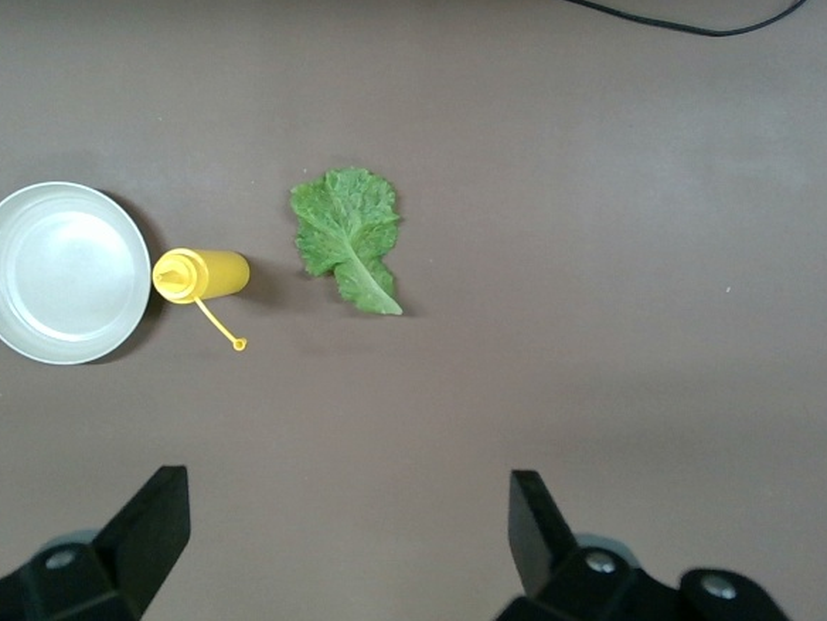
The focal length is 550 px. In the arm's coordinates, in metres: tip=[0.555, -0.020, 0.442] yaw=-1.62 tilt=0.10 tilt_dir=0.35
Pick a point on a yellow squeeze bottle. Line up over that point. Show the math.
Yellow squeeze bottle: at (190, 274)
Going straight down, the gripper lands at: (392, 326)
Error right in the image ≈ -0.147 m
Error up in the image ≈ 0.061 m
Image right, in the arm's axes = (cos(yaw), sin(yaw)) = (cos(-1.62), sin(-1.62)) = (-0.049, -0.999)
Image up, in the arm's axes = (-sin(yaw), cos(yaw)) = (0.999, -0.049)
Move = error right × image right + error up × image up = -0.147 × (-0.049, -0.999) + 0.061 × (0.999, -0.049) = (0.068, 0.144) m
Goal = tip + move = (0.555, -0.020) + (0.068, 0.144) = (0.623, 0.124) m
Distance to move = √(0.068² + 0.144²) = 0.159 m
Lined up before moving (within 0.02 m)? 0.159 ≥ 0.02, so no
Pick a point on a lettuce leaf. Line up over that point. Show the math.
Lettuce leaf: at (344, 210)
Going straight down, the gripper lands at: (392, 326)
Error right in the image ≈ -0.048 m
Error up in the image ≈ 0.126 m
Image right, in the arm's axes = (cos(yaw), sin(yaw)) = (cos(-1.62), sin(-1.62)) = (-0.049, -0.999)
Image up, in the arm's axes = (-sin(yaw), cos(yaw)) = (0.999, -0.049)
Move = error right × image right + error up × image up = -0.048 × (-0.049, -0.999) + 0.126 × (0.999, -0.049) = (0.128, 0.042) m
Goal = tip + move = (0.555, -0.020) + (0.128, 0.042) = (0.683, 0.022) m
Distance to move = √(0.128² + 0.042²) = 0.135 m
Lined up before moving (within 0.02 m)? 0.135 ≥ 0.02, so no
